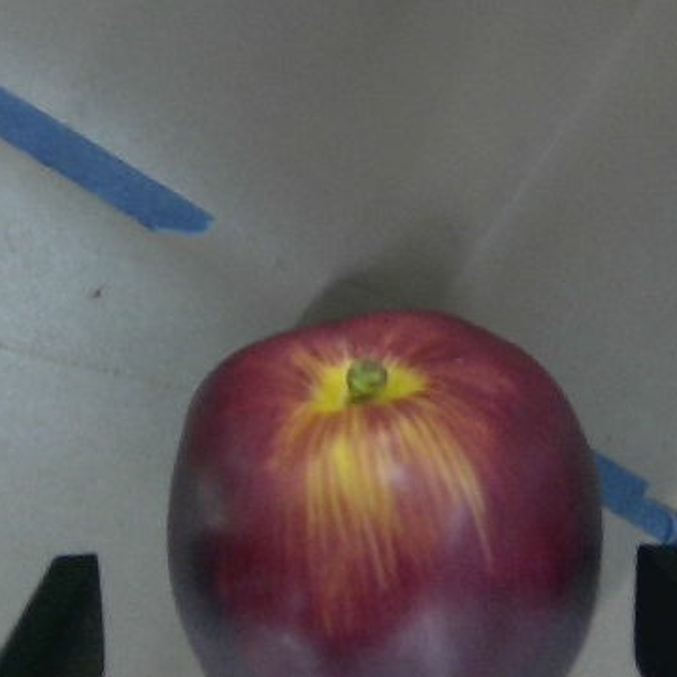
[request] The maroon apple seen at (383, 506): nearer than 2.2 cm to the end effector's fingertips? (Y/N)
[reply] N
